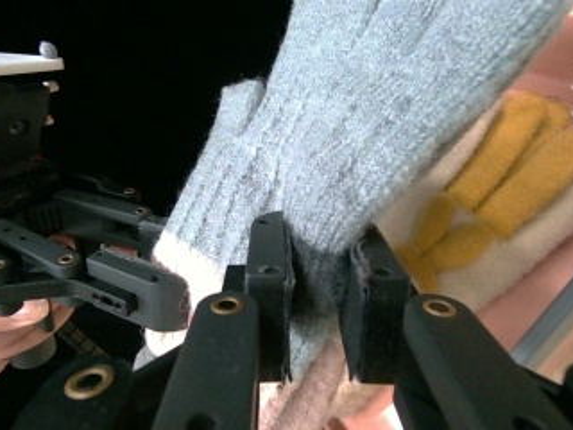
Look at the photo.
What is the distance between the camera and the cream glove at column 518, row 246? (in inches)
7.0 inches
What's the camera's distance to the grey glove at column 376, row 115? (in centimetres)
9.4 centimetres
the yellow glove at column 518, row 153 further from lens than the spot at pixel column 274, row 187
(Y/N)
Y
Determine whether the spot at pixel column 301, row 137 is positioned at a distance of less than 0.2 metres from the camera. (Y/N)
Y
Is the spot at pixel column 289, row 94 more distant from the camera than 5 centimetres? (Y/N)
Y
